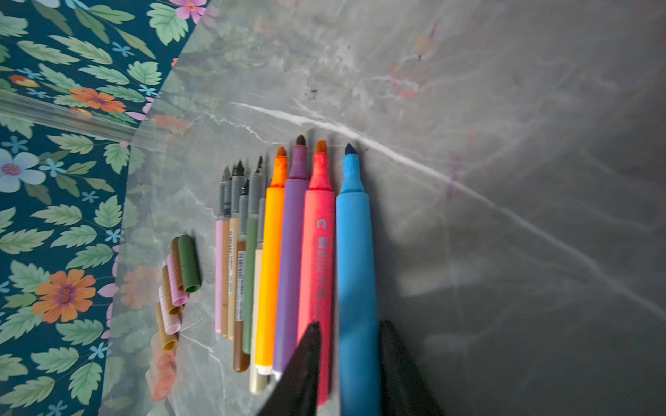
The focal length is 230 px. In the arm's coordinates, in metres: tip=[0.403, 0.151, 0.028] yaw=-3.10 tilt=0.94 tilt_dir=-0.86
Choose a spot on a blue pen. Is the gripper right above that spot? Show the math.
Blue pen: pixel (355, 252)
Where the gripper would land: (345, 333)
Offset right in the image: about 0.008 m
Offset up in the image: about 0.031 m
Image right, in the arm's axes = (cos(yaw), sin(yaw)) = (cos(-3.10), sin(-3.10)) = (-0.999, -0.042)
Image up, in the arm's axes = (-sin(yaw), cos(yaw)) = (0.042, -0.999)
Move = offset right * image right + offset up * image up = 0.008 * (-0.999, -0.042) + 0.031 * (0.042, -0.999) = (-0.007, -0.031) m
New position = tip + move = (0.403, 0.151) + (-0.007, -0.031) = (0.396, 0.120) m
Length of the move = sqrt((-0.007)^2 + (-0.031)^2) = 0.032 m
Lined up (within 0.02 m)? 0.032 >= 0.02, so no
